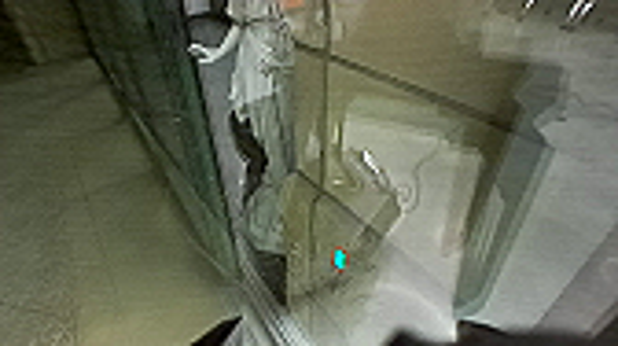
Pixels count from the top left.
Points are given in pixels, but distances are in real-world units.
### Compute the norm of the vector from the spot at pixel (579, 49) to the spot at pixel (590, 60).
0.3 in

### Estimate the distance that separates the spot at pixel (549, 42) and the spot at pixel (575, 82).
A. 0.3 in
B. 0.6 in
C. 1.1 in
C

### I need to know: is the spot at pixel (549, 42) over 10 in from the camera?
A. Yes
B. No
B

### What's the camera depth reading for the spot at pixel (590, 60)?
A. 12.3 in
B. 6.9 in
B

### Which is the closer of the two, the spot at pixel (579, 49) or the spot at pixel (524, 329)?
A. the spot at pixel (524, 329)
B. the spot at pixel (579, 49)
B

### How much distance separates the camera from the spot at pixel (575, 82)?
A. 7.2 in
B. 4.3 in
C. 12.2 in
A

